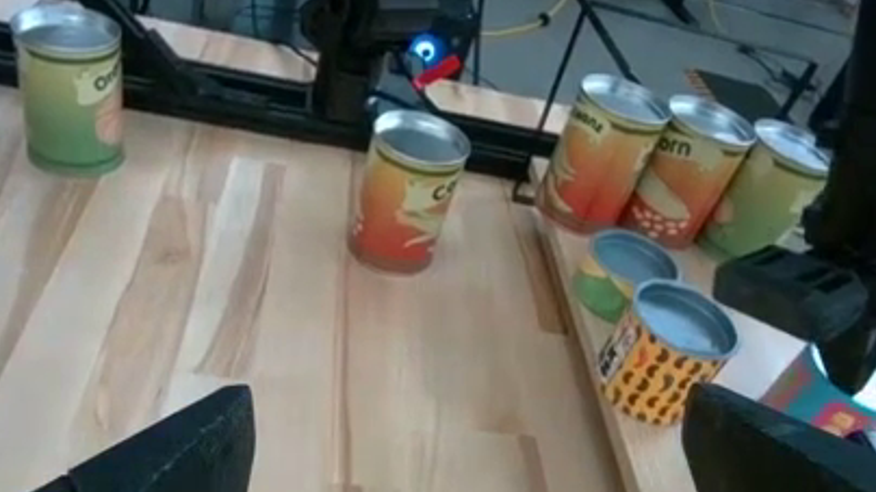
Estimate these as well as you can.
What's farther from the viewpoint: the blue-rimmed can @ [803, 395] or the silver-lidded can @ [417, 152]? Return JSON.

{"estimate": "silver-lidded can"}

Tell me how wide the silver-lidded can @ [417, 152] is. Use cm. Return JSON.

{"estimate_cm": 6.2}

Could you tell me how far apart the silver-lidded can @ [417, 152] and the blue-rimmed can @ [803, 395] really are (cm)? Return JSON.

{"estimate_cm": 27.2}

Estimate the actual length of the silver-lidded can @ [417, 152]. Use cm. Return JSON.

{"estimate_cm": 11.2}

